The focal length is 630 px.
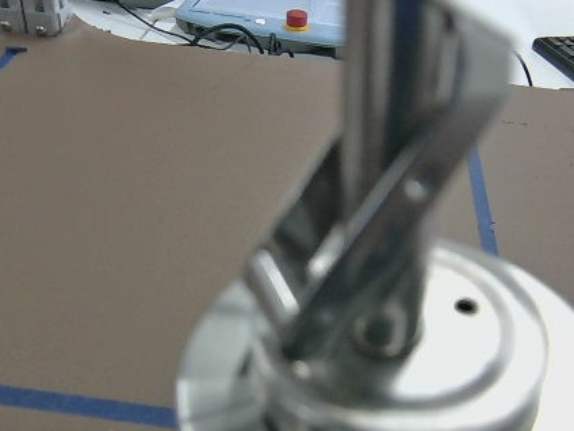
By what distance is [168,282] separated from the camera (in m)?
0.350

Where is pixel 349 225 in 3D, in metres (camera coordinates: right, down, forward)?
(0.014, 0.002, 0.139)

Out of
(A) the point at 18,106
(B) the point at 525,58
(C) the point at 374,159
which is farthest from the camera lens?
(B) the point at 525,58

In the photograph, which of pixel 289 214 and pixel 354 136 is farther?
pixel 289 214

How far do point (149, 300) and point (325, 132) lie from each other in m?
0.218

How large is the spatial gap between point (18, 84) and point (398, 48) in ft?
1.552

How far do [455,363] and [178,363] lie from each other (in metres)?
0.184

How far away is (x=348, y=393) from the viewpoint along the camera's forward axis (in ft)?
0.478

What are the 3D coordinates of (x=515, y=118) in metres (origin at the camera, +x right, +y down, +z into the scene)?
(0.195, -0.083, 0.532)

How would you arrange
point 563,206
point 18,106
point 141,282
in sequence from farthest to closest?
point 18,106 → point 563,206 → point 141,282

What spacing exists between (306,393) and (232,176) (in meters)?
0.300

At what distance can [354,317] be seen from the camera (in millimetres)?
147

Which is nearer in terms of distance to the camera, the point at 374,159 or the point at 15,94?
the point at 374,159

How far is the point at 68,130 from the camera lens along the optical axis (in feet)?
1.541

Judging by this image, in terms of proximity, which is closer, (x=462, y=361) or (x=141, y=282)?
(x=462, y=361)

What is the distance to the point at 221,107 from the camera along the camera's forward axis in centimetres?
51.3

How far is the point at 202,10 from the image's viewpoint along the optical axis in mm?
888

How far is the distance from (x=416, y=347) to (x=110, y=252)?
0.825ft

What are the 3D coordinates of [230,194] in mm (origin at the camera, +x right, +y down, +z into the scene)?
(-37, -14, 419)

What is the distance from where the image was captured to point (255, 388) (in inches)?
6.30

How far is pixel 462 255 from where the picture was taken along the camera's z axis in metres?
0.180

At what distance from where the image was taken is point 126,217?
0.394 metres

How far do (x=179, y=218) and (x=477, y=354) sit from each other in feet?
0.888
